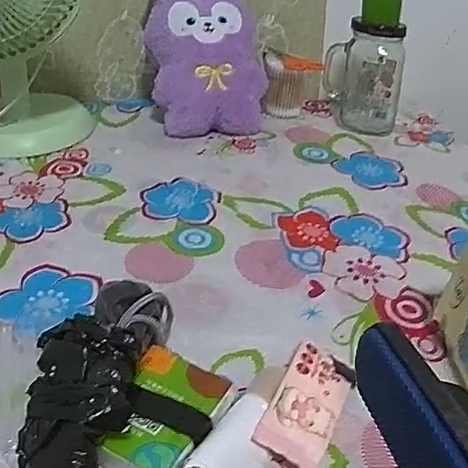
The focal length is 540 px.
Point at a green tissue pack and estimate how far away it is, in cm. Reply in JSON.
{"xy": [160, 422], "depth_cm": 25.0}
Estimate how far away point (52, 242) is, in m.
0.442
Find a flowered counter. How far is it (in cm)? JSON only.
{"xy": [219, 209], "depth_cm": 48.8}
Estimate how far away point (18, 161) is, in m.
0.583
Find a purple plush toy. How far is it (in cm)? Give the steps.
Location: (206, 58)
Opposite edges: (150, 64), (259, 47)
Span in pixels = √((259 − 150)² + (64 − 47)²) = 110 px
True span ≈ 13.7 cm
Distance from the camera = focal length × true span ÷ span in pixels = 540 × 13.7 ÷ 110 = 67.3 cm
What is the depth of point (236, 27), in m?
0.641
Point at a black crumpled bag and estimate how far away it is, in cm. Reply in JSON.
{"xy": [64, 422], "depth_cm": 22.8}
